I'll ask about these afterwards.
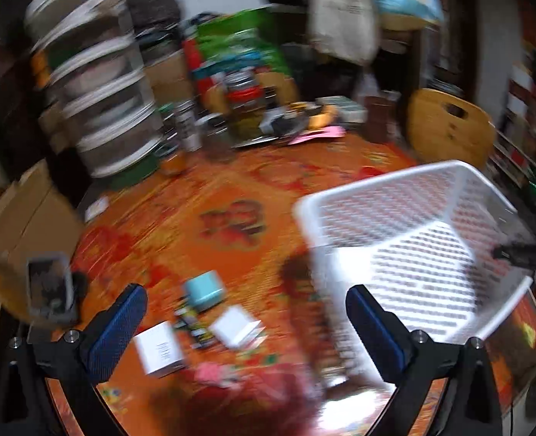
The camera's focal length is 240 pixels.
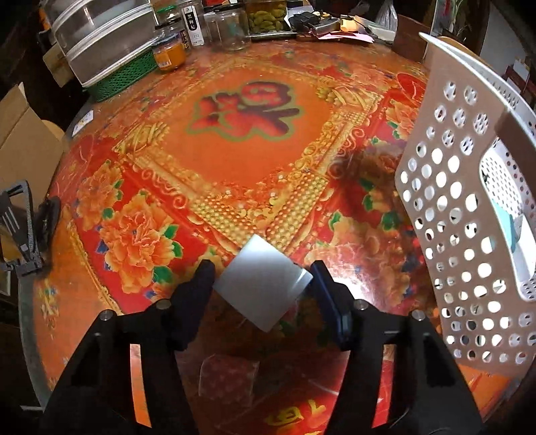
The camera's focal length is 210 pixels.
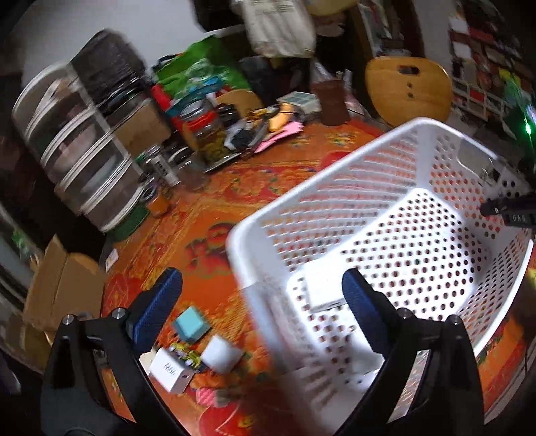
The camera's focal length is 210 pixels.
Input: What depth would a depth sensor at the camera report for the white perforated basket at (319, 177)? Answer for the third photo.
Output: 20.7 cm
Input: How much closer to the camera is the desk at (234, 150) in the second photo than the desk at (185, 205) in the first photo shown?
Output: 28.2 cm
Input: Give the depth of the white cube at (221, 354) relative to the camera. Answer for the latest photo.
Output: 20.9 cm
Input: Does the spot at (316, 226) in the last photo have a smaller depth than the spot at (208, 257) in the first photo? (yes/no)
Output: yes
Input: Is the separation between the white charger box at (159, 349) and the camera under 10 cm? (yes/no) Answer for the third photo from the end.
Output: no
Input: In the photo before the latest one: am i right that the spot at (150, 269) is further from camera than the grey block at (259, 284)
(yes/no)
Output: yes
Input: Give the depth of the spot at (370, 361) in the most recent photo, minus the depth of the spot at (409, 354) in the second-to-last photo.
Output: 10.6 cm
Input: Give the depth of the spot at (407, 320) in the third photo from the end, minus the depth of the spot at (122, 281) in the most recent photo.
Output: -17.4 cm
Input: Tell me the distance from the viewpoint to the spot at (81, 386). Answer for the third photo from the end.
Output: 3.9 cm
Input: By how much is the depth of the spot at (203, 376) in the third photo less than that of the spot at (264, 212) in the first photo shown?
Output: 21.6 cm
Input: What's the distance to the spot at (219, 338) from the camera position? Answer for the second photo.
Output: 12.0 cm
